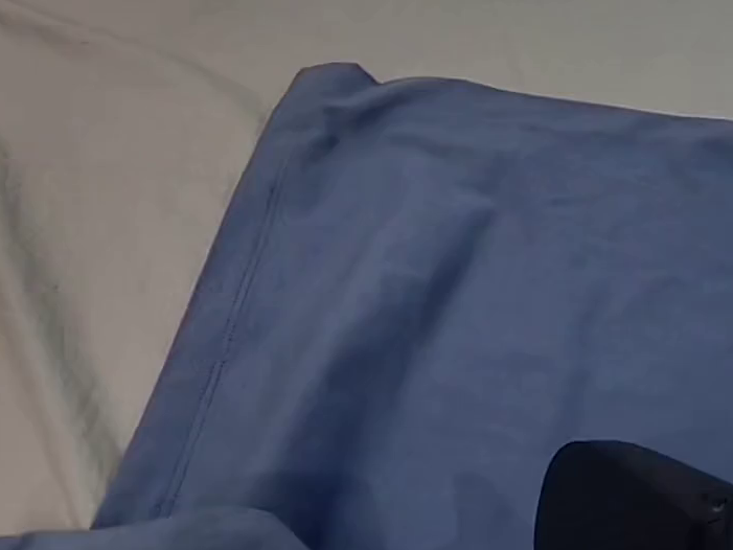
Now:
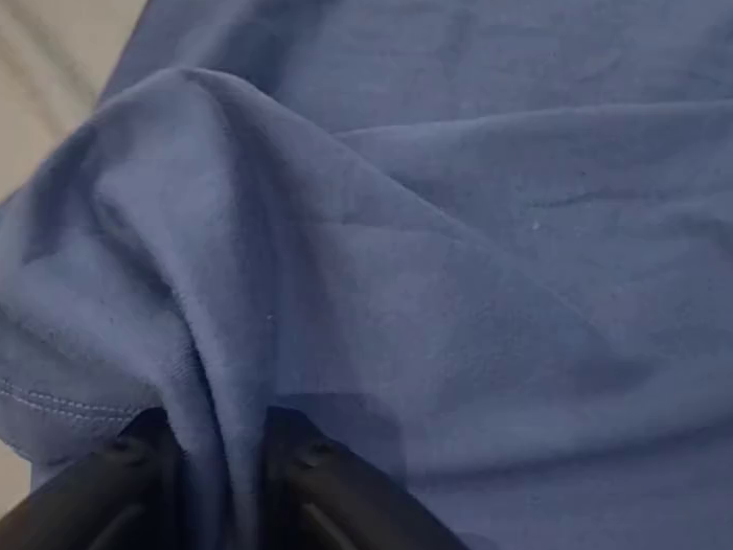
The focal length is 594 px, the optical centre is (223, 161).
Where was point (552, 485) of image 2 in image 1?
out of view
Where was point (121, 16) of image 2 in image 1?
[156, 306]
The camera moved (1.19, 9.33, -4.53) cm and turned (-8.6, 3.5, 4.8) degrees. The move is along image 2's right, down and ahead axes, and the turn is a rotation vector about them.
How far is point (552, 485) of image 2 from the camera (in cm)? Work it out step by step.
Same point in image 1: out of view, so can't triangulate
Depth ~ 11.1 cm
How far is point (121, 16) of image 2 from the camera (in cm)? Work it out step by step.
Same point in image 1: (156, 306)
Lens distortion: small
With the camera's turn undone = (156, 306) rotated by (8.6, -3.5, -4.8) degrees = (130, 222)
Disparity in y = 222 - 16 = 206 px
Pixels from centre = 222 - 161 = 61 px
Depth = (focal length * move down - pixels from centre * move ahead) / disparity = (594 * 9.33 - 61 * (-4.53)) / 206 = (5542.02 - (-276.33)) / 206 = 5818.35 / 206 = 28.2 cm
